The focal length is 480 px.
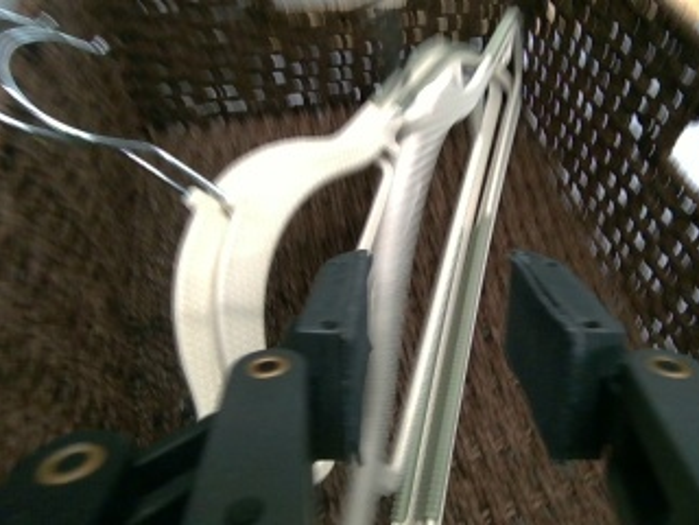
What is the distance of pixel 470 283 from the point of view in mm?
249

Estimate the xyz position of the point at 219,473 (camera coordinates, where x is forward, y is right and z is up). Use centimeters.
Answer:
(5.2, -1.4, -2.3)

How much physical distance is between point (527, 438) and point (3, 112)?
9.03 inches

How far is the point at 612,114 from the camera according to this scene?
0.240 metres

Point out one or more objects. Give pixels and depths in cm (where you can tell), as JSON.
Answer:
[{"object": "wire hook", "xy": [5, 66]}, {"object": "curved white shoulder", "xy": [223, 263], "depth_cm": 15.6}]

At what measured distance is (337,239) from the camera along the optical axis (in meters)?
0.265

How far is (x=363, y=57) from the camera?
0.974ft

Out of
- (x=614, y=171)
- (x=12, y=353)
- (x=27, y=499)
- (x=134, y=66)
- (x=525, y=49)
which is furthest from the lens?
(x=525, y=49)

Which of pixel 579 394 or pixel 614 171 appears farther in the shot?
pixel 614 171

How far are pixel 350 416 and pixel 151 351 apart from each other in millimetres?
176

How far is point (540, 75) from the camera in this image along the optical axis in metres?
0.294

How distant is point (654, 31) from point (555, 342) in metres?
0.207

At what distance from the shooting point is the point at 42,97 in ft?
0.568

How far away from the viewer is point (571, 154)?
27.6cm

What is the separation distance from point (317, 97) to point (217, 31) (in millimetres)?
71

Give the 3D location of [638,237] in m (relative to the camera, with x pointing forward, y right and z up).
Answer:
(0.233, 0.151, 0.013)

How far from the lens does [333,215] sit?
273mm

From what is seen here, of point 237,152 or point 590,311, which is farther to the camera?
point 237,152
